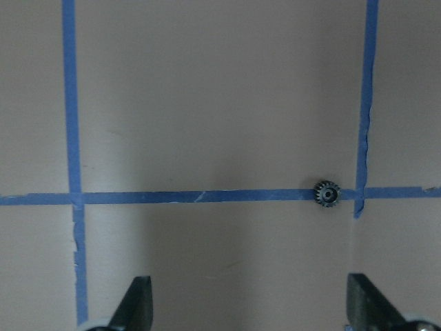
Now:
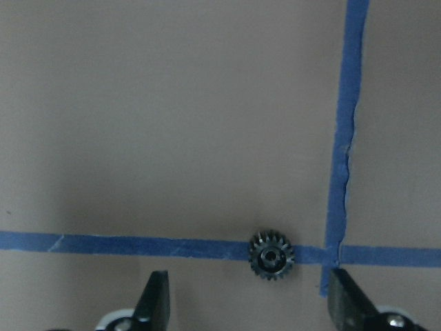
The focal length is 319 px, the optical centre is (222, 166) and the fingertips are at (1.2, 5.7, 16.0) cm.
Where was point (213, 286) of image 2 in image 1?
[293, 217]
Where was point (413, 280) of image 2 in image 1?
[406, 206]
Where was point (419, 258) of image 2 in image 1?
[408, 193]
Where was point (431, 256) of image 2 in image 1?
[414, 191]
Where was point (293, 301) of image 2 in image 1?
[338, 223]
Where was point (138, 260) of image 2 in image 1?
[249, 203]
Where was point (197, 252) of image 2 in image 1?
[283, 196]
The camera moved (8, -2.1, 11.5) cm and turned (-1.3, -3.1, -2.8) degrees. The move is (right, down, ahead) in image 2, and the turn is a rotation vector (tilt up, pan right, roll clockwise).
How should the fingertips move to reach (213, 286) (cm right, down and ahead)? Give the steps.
In image 1: (293, 217)
Lens distortion: small
With the camera's turn undone = (293, 217) rotated by (1.3, 3.1, 2.8) degrees = (309, 214)
Parallax in x = 309 - 213 = 96 px
Pixels from centre = 309 - 222 = 87 px
Depth = (focal length * move right - pixels from centre * move ahead) / parallax = (319 * 8 - 87 * 11.5) / 96 = (2552 - 1000.5) / 96 = 1551.5 / 96 = 16.2 cm
Right of the camera = (x - centre x) * depth / focal length = (213 - 222) * 16.2 / 319 = -0.5 cm
Down from the camera = (y - centre y) * depth / focal length = (286 - 166) * 16.2 / 319 = 6.1 cm
From the fingertips = (right, down, depth) - fingertips = (-0.5, 6.1, 16.2) - (1.2, 5.7, 16.0) = (-1.7, 0.4, 0.2) cm
Would the fingertips close on that exact spot? yes
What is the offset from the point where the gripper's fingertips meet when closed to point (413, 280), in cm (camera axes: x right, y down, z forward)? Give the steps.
In image 1: (406, 206)
Lens distortion: small
With the camera's turn undone = (406, 206) rotated by (1.3, 3.1, 2.8) degrees = (427, 210)
Parallax in y = 210 - 280 = -70 px
Pixels from centre = 210 - 166 = 44 px
Depth = (focal length * move down - pixels from centre * move ahead) / parallax = (319 * (-2.1) - 44 * 11.5) / (-70) = (-669.9 - 506) / (-70) = -1175.9 / (-70) = 16.8 cm
Right of the camera = (x - centre x) * depth / focal length = (413 - 222) * 16.8 / 319 = 10.1 cm
Down from the camera = (y - centre y) * depth / focal length = (280 - 166) * 16.8 / 319 = 6.0 cm
From the fingertips = (right, down, depth) - fingertips = (10.1, 6.0, 16.8) - (1.2, 5.7, 16.0) = (8.9, 0.3, 0.8) cm
Would the fingertips close on that exact spot? no
